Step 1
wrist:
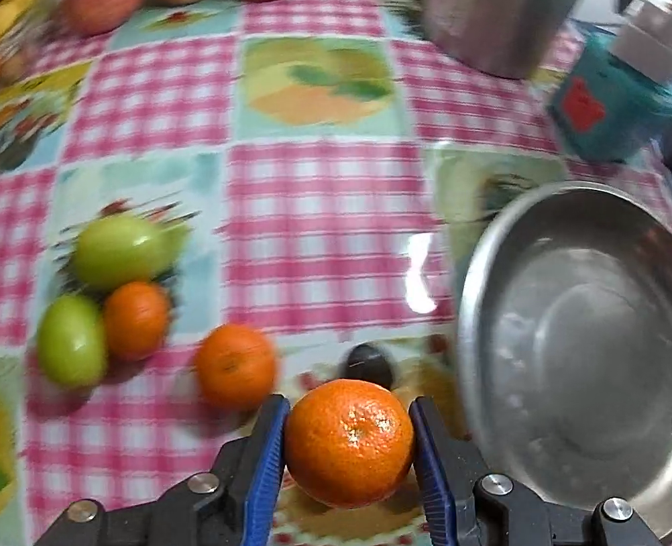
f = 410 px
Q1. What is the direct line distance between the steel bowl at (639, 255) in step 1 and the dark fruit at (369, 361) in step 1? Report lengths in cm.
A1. 22.1

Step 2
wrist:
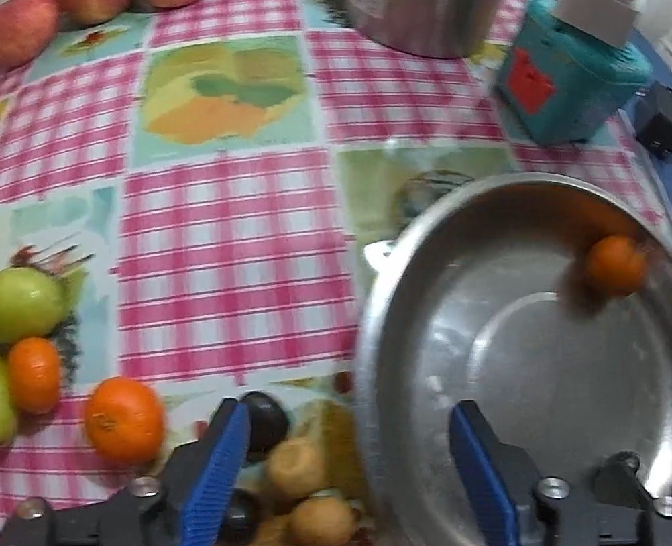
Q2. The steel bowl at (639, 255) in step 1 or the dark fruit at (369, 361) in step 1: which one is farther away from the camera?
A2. steel bowl

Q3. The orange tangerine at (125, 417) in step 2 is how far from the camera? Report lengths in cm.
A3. 14.5

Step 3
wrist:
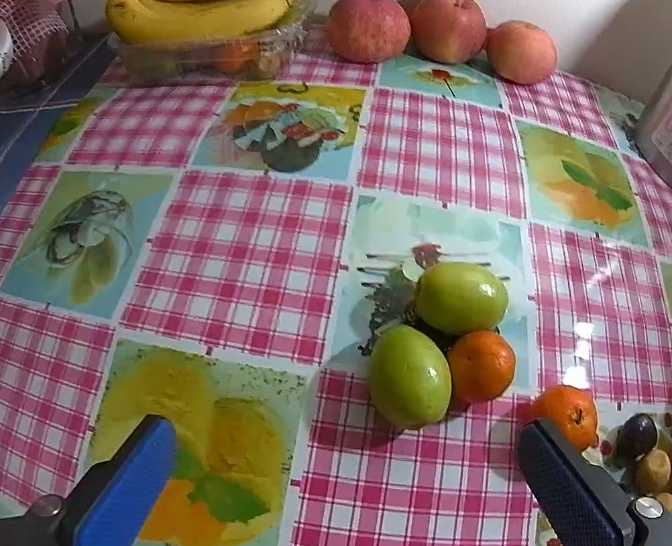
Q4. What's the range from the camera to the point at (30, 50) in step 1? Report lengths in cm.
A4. 26.0

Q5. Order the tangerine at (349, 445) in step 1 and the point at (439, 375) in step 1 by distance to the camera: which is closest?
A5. tangerine at (349, 445) in step 1

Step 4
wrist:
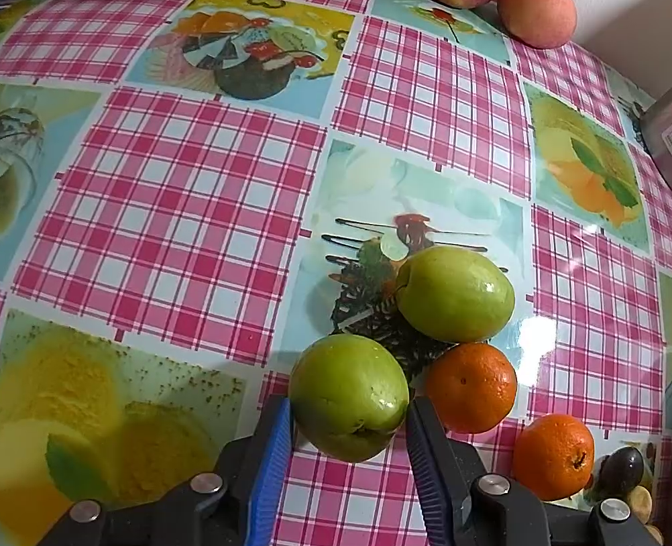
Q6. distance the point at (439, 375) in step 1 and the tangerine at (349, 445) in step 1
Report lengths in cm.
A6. 12.7

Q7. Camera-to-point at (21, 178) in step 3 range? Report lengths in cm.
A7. 28.4

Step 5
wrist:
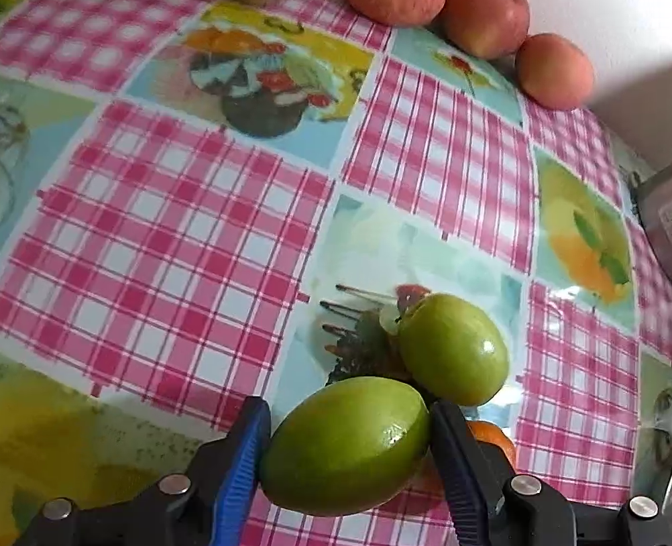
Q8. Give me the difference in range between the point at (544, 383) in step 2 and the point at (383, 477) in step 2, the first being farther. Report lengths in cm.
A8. 5.1

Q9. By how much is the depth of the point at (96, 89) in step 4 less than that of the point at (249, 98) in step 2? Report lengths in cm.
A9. 6.0

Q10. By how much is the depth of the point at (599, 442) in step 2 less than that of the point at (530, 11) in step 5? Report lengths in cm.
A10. 11.1

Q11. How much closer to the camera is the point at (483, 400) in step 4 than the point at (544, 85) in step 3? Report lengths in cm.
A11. 22.7

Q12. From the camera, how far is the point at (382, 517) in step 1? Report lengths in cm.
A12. 17.5

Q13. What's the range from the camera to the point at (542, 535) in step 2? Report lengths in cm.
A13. 6.0

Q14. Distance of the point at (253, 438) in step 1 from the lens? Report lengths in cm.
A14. 8.7

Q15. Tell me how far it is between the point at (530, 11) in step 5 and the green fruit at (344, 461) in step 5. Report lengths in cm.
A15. 39.4

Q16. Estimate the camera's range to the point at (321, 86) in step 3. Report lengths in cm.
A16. 33.5

